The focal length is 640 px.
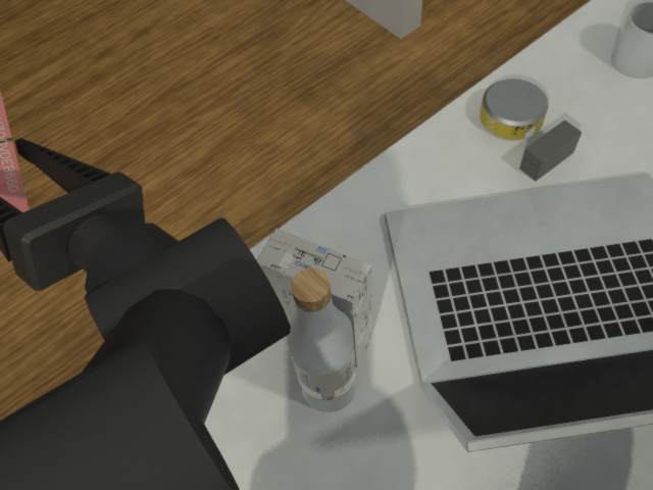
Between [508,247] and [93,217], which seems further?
[508,247]

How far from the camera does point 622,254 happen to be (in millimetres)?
734

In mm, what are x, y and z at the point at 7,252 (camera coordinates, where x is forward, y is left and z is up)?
(493, 247, -6)

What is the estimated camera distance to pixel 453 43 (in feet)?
6.398

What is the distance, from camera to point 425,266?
744 millimetres

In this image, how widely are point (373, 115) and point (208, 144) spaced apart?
477 mm

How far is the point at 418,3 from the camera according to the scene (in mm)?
1912

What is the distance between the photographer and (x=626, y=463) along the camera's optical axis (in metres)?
0.627

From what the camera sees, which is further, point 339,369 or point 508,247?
point 508,247

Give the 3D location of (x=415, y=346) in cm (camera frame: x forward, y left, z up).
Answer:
(69.3, -9.7, -11.1)

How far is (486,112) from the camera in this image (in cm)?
84.0

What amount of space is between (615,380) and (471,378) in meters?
0.140

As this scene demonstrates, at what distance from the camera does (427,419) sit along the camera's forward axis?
663mm

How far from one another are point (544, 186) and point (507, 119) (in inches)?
3.86

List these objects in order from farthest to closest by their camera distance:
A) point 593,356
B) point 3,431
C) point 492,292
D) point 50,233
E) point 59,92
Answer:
point 59,92 → point 492,292 → point 593,356 → point 50,233 → point 3,431

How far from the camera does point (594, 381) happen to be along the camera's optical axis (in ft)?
1.892

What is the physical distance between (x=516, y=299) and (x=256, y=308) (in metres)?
0.393
